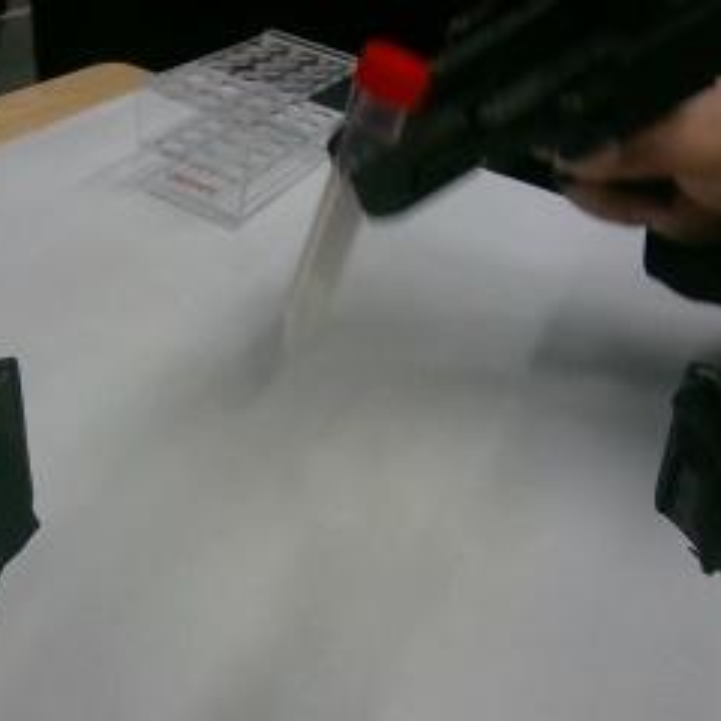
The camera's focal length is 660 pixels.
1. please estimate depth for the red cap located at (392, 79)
19.4 centimeters
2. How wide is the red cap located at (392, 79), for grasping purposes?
2.2 centimeters
